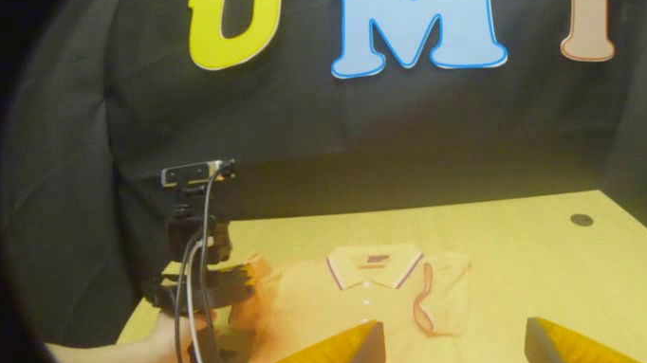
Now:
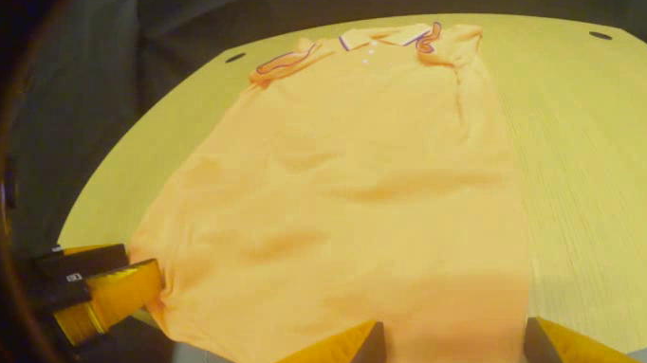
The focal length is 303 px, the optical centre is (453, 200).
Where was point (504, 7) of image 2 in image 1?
[484, 193]
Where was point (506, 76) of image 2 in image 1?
[503, 342]
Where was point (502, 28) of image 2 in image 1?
[487, 238]
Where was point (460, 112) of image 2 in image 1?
out of view
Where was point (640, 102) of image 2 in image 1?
[622, 338]
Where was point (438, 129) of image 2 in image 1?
out of view
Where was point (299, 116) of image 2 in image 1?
out of view
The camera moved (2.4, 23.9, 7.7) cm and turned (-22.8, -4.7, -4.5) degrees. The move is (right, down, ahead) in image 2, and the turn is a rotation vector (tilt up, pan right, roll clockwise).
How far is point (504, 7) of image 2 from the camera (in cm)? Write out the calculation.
In image 1: (484, 193)
Lens distortion: too large to triangulate
Depth by eye ≈ 58.7 cm
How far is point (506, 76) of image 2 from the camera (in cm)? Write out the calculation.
In image 1: (503, 342)
Lens distortion: too large to triangulate
Depth by eye ≈ 34.0 cm
